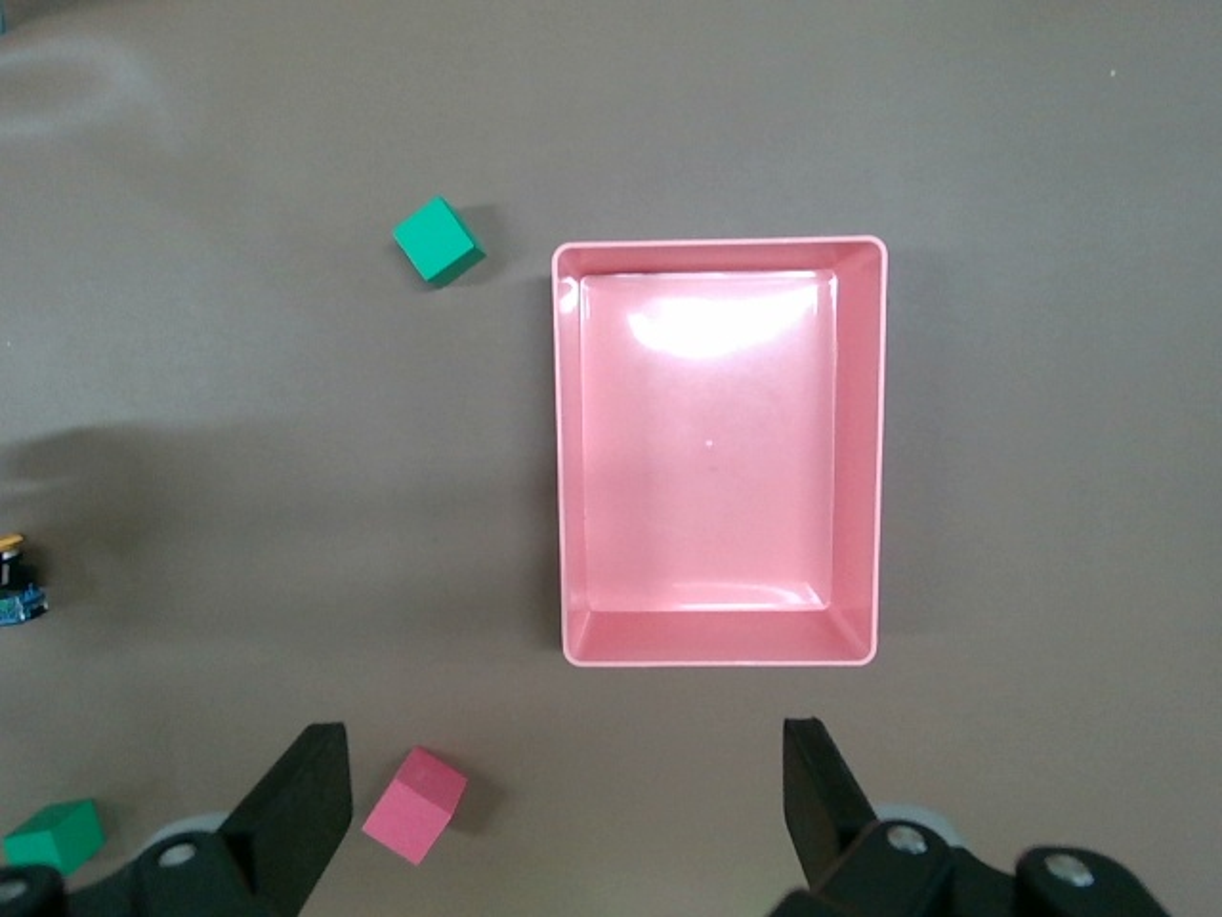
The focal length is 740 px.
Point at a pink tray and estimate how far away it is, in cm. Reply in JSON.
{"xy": [718, 363], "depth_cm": 64.0}
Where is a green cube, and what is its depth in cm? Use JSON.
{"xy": [434, 237], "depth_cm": 59.2}
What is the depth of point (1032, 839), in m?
0.685
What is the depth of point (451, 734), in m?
0.702
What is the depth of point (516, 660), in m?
0.688
